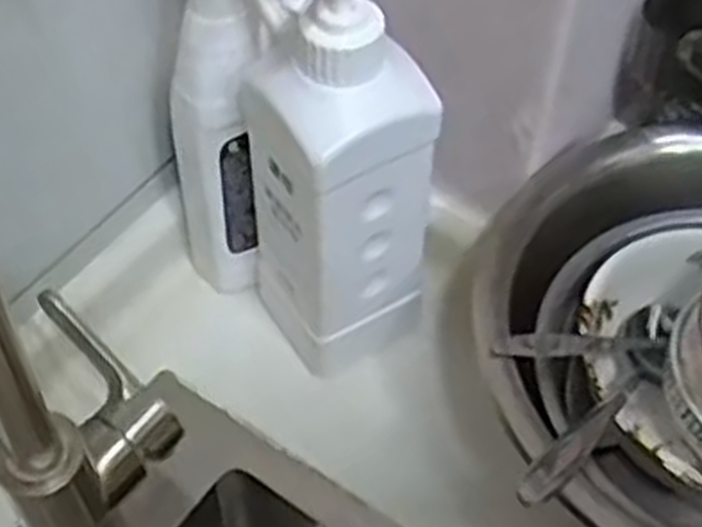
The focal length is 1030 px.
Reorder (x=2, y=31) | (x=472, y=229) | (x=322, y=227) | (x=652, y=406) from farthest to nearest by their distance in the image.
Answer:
(x=472, y=229) > (x=652, y=406) > (x=322, y=227) > (x=2, y=31)

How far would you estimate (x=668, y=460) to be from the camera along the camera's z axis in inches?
23.54

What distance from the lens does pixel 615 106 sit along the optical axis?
0.70 m

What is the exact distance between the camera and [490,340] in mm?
541

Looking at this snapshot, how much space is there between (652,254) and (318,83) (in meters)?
0.26

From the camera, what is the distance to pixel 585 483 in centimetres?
50.4

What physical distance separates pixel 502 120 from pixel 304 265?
0.458 ft

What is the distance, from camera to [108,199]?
0.62 metres

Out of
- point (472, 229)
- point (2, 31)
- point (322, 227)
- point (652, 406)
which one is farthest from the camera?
point (472, 229)

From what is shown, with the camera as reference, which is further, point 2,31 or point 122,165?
point 122,165

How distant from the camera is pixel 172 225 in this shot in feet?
2.17

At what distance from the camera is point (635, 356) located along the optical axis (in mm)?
596

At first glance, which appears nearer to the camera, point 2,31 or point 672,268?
point 2,31

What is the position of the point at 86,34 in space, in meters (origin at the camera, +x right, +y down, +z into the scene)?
(-0.136, -0.118, 0.524)

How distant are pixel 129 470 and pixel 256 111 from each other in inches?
7.70

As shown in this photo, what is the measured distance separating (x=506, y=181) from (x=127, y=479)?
0.28m

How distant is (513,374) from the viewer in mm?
535

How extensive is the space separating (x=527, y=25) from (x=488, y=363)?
175 millimetres

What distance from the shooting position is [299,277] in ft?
1.93

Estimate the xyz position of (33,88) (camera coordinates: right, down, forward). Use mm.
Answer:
(-158, -87, 505)

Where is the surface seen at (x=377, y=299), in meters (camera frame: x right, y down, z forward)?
(0.015, 0.021, 0.605)

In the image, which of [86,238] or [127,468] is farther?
[86,238]

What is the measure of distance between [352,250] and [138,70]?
0.16m
